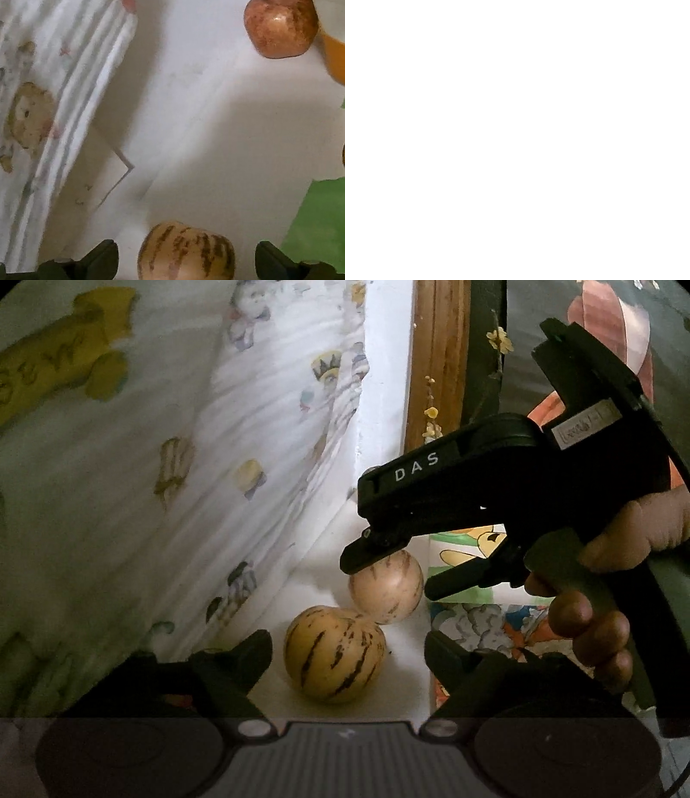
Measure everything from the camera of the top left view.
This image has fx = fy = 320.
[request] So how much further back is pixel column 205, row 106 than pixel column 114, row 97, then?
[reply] The distance from the camera to pixel column 205, row 106 minus the distance to pixel column 114, row 97 comes out to 5.4 cm.
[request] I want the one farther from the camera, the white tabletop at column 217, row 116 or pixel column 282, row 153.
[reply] Checking the white tabletop at column 217, row 116 against pixel column 282, row 153, the farther from the camera turns out to be the white tabletop at column 217, row 116.
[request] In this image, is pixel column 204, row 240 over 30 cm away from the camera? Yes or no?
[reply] No
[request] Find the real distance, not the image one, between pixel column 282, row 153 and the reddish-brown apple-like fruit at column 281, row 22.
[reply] Measured point to point, pixel column 282, row 153 and the reddish-brown apple-like fruit at column 281, row 22 are 10.4 cm apart.
